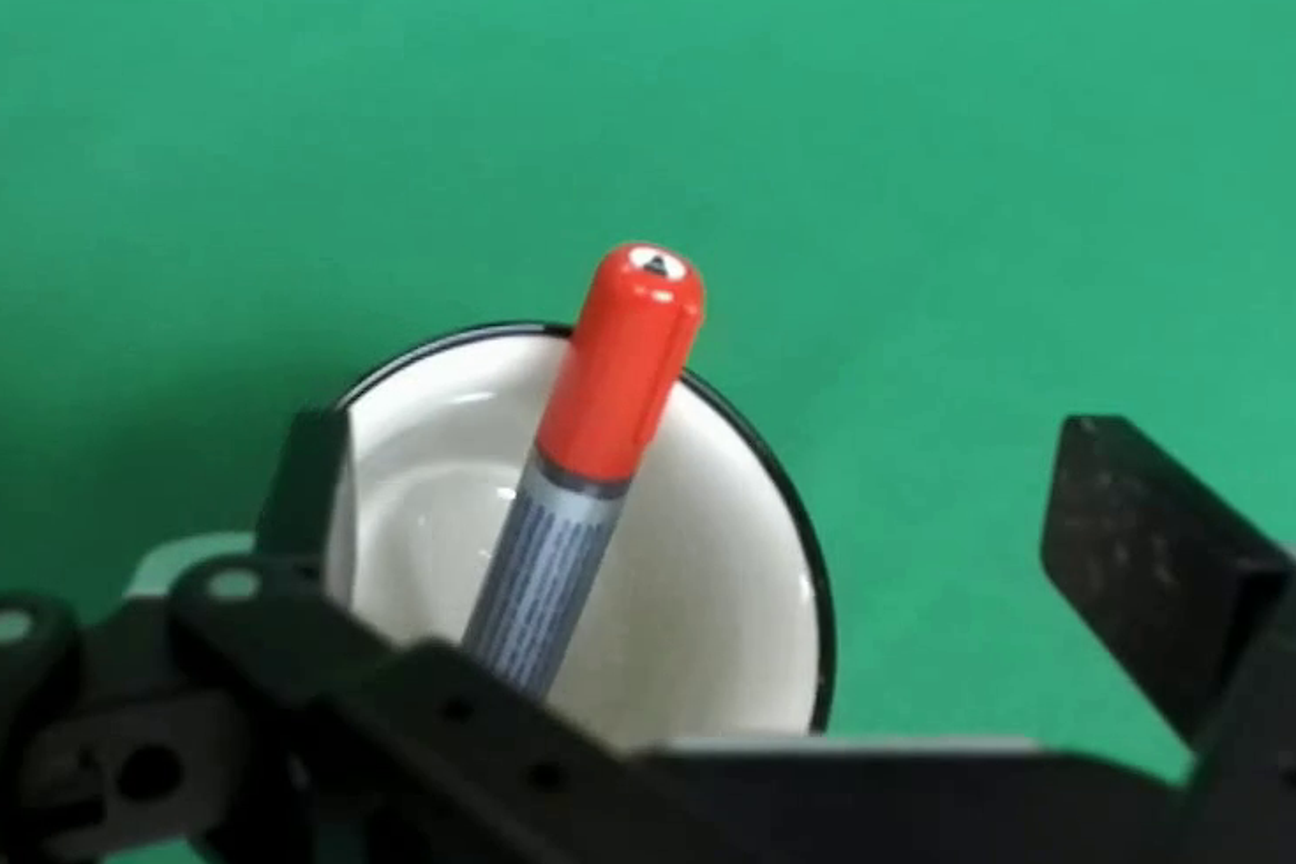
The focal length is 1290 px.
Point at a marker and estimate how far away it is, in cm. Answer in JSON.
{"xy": [628, 341], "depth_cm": 19.7}
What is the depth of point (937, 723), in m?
0.29
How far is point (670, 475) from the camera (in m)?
0.22
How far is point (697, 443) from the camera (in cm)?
21.4
